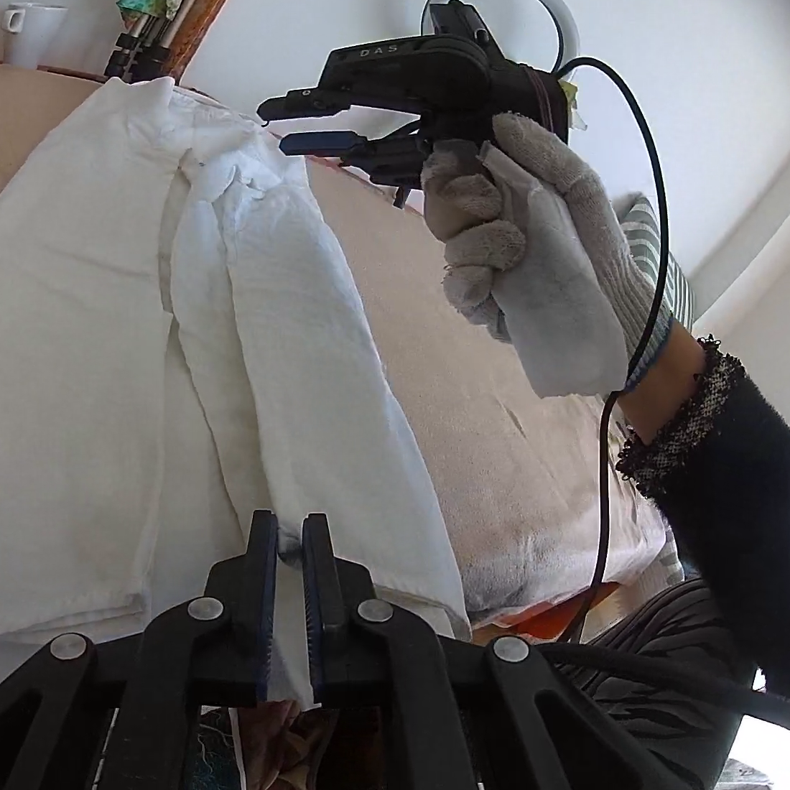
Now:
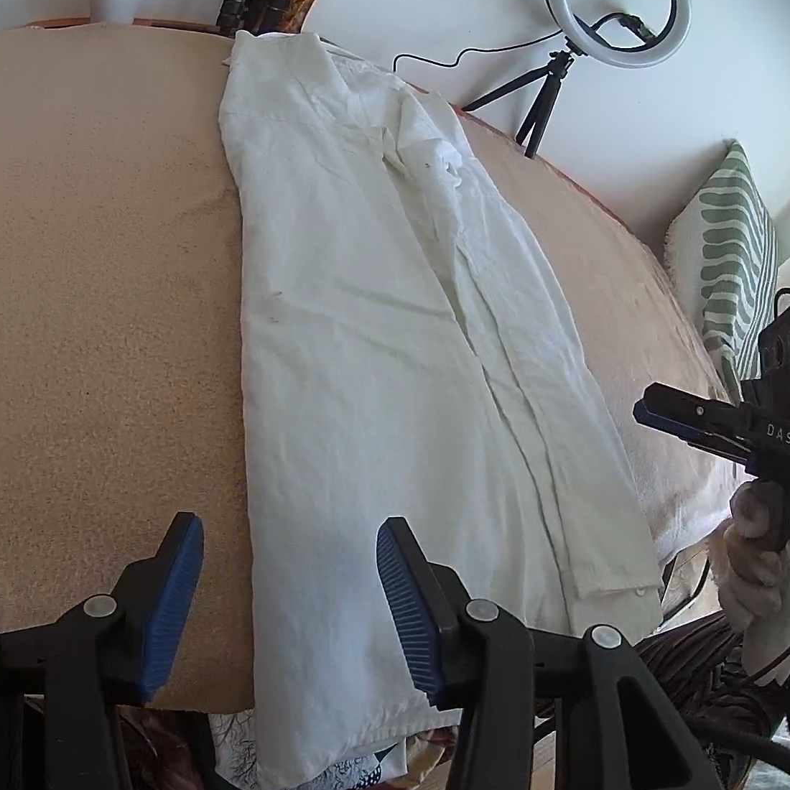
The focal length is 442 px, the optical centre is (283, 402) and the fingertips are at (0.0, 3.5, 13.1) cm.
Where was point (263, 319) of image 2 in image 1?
out of view
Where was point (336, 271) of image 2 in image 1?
[49, 236]
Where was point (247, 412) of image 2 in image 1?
out of view
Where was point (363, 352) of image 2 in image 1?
[36, 294]
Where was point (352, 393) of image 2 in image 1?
[6, 323]
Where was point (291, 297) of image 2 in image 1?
out of view
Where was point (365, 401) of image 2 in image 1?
[16, 330]
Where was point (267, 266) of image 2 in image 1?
out of view
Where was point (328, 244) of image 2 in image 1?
[55, 218]
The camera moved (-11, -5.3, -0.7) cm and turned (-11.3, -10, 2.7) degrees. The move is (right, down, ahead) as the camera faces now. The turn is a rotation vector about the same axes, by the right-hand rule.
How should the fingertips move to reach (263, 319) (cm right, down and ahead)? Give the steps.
In image 1: out of view, so can't triangulate
Estimated depth ~ 16.2 cm
Right of the camera = (x - centre x) * depth / focal length = (263 - 283) * 16.2 / 442 = -0.7 cm
Down from the camera = (y - centre y) * depth / focal length = (319 - 402) * 16.2 / 442 = -3.0 cm
Offset = (right, down, depth) - fingertips = (-0.7, -3.0, 16.2) - (0.0, 3.5, 13.1) = (-0.7, -6.5, 3.1) cm
If I closed now, would that point be between the fingertips? no
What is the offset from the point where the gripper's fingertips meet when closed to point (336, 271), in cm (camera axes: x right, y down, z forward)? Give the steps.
In image 1: (49, 236)
Lens distortion: too large to triangulate
Estimated depth ~ 18.3 cm
Right of the camera ~ 2.3 cm
Down from the camera ~ -5.6 cm
Offset = (right, down, depth) - fingertips = (2.3, -5.6, 18.3) - (0.0, 3.5, 13.1) = (2.3, -9.1, 5.2) cm
If I closed now, would that point be between the fingertips? no
